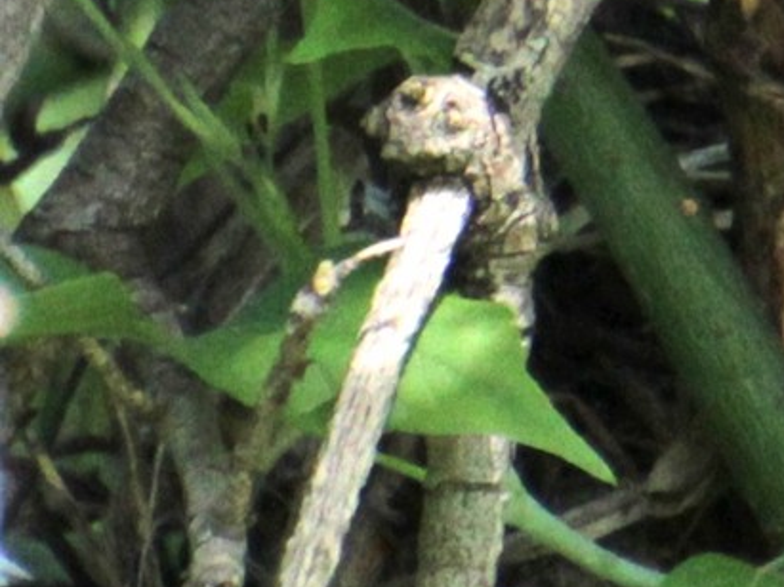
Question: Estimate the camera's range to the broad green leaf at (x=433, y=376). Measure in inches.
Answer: 14.2 inches

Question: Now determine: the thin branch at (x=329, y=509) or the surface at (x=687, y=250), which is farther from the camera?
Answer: the surface at (x=687, y=250)

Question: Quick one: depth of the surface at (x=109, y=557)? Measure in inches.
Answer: 19.4 inches

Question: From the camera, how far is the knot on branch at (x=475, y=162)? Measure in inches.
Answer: 14.2 inches

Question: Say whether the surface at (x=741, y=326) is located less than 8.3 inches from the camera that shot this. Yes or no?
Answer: no

